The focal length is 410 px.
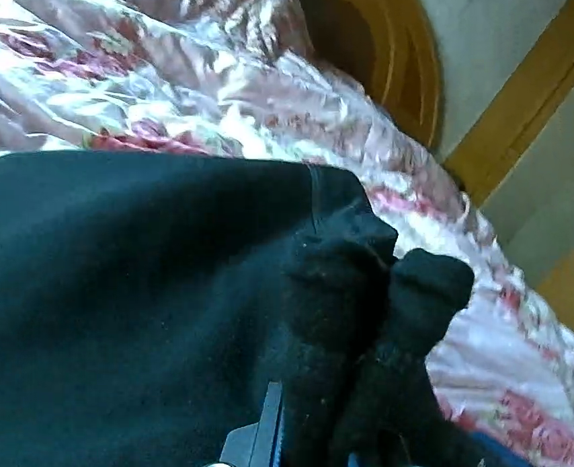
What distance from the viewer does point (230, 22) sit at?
1.154 meters

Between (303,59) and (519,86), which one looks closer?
(303,59)

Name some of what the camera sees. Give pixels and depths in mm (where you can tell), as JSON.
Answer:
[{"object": "black pants", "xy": [88, 326]}, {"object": "pink floral quilt", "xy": [68, 77], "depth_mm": 420}]

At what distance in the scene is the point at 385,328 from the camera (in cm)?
8.2

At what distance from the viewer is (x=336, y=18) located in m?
1.670

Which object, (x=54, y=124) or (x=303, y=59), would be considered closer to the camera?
(x=54, y=124)

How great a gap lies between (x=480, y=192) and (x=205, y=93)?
177.6 centimetres

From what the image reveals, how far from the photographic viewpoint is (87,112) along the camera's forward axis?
378mm

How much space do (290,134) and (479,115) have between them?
6.138 feet

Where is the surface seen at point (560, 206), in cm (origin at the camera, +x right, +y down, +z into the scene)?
(114.2, -14.6, 146.6)

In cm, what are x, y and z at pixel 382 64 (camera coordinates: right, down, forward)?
(44.1, -82.1, 183.7)

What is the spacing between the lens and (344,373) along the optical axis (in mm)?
81

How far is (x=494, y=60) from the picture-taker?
6.276ft

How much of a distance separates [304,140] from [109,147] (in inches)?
15.13

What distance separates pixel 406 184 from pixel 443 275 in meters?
0.664

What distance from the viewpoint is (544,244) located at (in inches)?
59.08

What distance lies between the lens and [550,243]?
1.474 m

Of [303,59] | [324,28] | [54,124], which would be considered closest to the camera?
[54,124]
